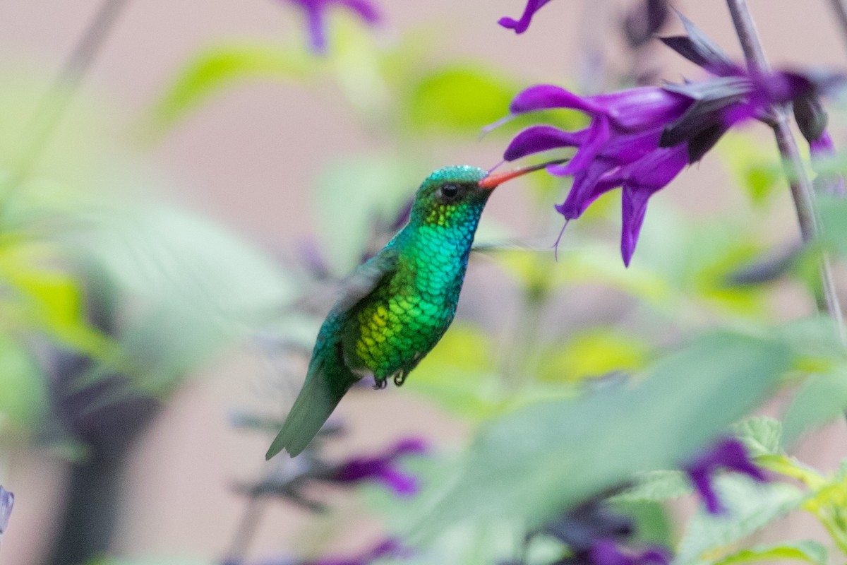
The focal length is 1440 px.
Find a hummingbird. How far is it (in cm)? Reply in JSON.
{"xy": [394, 300], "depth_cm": 29.9}
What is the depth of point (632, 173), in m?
0.28
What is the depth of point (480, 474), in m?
0.19
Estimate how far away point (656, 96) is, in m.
0.28
